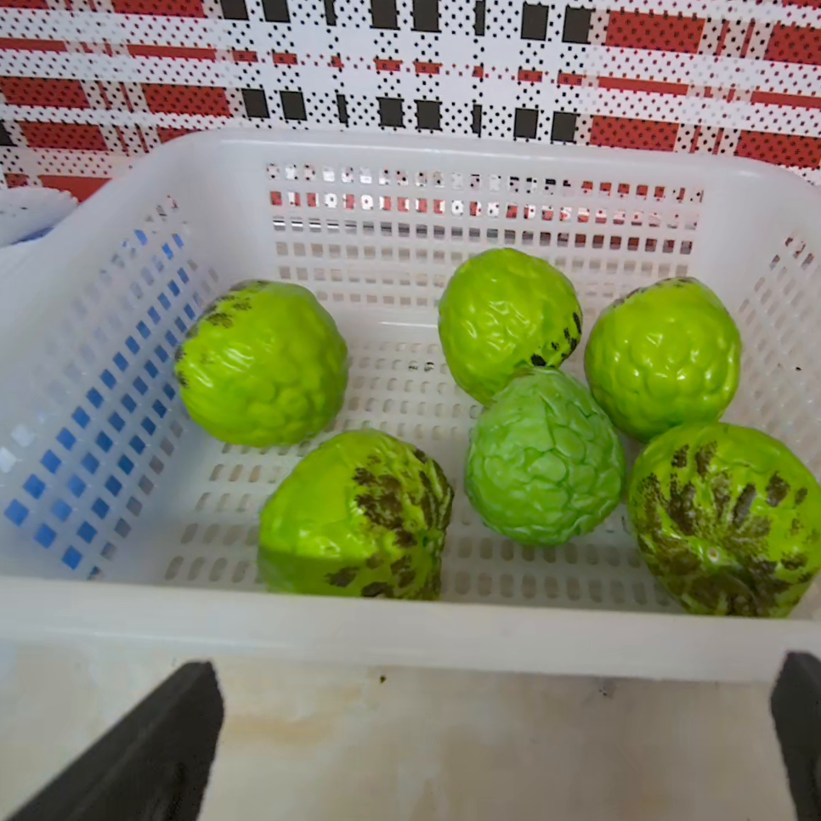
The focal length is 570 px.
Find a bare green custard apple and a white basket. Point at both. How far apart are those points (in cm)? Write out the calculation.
Bare green custard apple: pixel (357, 517), depth ≈ 19.0 cm
White basket: pixel (34, 471), depth ≈ 20.1 cm
Offset across the image ≈ 11.8 cm
Depth offset = 20.1 − 19.0 = 1.1 cm
Total distance = √(offset across the image² + depth offset²) = √(11.8² + 1.1²) = 11.9 cm
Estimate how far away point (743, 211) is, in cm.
32.2
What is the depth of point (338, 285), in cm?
35.5
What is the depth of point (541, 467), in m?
0.221
